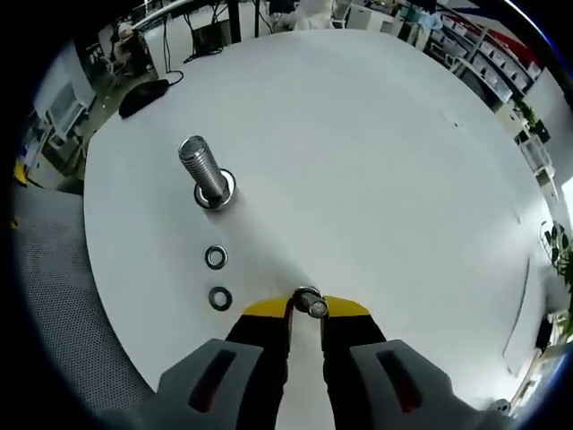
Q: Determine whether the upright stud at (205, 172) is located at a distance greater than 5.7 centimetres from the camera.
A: yes
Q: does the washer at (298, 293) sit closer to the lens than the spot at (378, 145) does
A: yes
